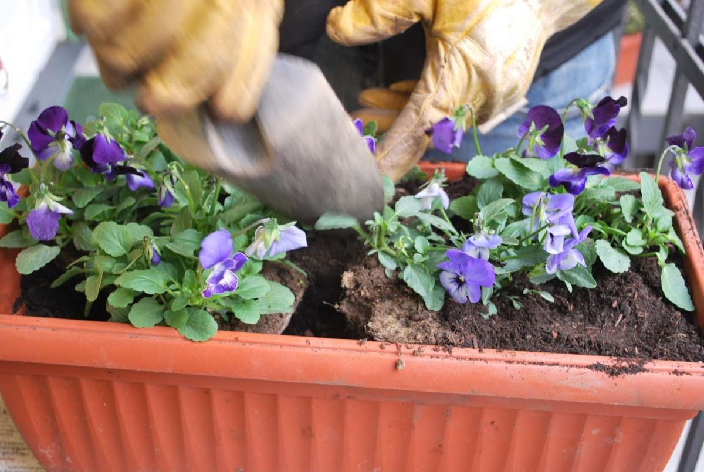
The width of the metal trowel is 90 mm.
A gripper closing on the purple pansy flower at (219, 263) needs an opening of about 31 mm.
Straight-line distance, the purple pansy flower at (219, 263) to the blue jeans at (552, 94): 422 mm.
